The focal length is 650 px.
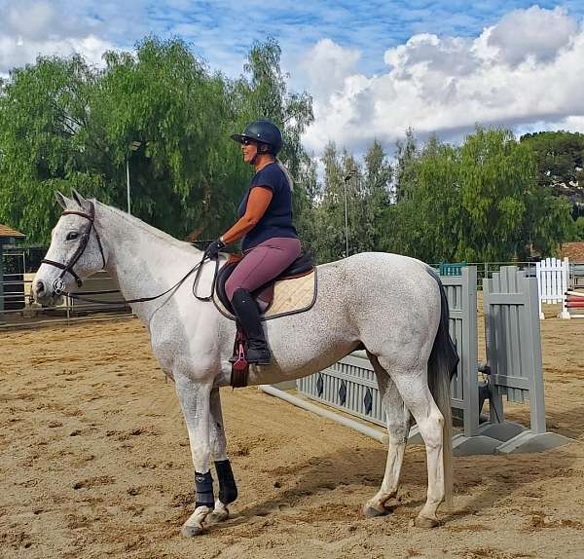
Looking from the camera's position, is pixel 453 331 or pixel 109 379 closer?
pixel 453 331

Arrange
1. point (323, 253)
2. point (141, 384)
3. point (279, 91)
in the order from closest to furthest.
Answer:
point (141, 384)
point (279, 91)
point (323, 253)

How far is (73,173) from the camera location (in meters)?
23.9

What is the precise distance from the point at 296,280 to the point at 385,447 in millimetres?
2554

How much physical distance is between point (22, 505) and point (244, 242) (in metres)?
2.64

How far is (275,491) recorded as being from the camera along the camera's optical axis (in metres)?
5.14

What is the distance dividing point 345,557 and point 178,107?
22862mm

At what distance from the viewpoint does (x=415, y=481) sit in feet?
17.1

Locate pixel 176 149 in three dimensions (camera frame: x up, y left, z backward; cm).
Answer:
(496, 440, -2466)

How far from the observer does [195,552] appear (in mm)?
3936

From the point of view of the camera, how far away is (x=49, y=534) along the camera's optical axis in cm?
433

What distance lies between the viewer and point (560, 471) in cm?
521

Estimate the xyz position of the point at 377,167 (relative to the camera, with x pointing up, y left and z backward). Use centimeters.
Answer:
(954, -729, -5531)

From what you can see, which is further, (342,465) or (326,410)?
(326,410)

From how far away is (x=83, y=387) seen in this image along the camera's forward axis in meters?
10.0

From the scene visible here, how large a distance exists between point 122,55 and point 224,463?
24789 millimetres

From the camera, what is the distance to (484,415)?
663 cm

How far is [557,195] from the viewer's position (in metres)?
68.6

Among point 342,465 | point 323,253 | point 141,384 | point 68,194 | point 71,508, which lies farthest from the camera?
point 323,253

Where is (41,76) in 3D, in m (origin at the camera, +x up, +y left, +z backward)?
(7.70, 9.51, -24.52)

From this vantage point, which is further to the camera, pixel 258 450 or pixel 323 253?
pixel 323 253

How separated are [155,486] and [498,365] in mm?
3316

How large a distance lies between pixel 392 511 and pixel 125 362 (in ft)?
28.6
